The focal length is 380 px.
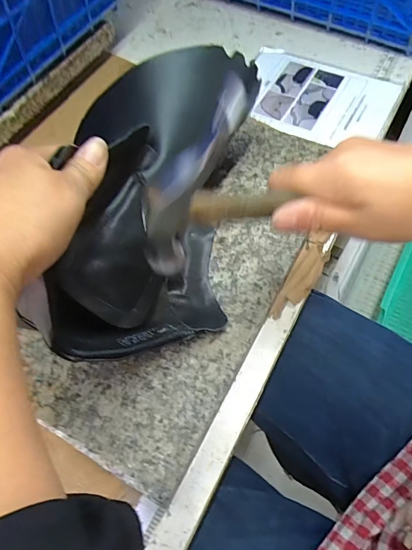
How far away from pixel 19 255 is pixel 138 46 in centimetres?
56.9

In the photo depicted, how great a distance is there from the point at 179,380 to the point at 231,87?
232 mm

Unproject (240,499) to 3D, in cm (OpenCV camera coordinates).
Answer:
(3.5, 22.8, 38.6)

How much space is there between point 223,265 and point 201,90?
15.7 cm

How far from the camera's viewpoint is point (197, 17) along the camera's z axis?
2.109ft

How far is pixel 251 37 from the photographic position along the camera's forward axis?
23.58 inches

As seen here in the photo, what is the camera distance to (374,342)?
41.4 cm

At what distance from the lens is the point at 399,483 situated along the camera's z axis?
351mm

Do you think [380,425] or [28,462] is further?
[380,425]

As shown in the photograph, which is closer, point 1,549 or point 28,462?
point 1,549

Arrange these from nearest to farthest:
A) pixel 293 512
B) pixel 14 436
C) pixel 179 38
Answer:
pixel 14 436 → pixel 293 512 → pixel 179 38

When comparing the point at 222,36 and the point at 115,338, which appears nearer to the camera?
the point at 115,338

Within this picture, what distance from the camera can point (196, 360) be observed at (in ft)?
1.074

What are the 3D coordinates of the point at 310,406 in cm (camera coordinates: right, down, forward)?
(10.9, 13.8, 39.8)

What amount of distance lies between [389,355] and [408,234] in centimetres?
21.4

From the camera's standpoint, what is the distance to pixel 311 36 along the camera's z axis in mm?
592

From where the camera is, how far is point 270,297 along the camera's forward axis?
0.353m

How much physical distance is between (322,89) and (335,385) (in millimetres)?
399

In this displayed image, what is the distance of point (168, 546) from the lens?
28.6 cm

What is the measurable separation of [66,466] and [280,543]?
0.714 ft

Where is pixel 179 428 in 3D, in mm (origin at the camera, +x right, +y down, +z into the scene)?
(-21, 122, 301)

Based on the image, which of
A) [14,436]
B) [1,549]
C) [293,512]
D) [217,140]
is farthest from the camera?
[293,512]

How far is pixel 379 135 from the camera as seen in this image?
1.626ft
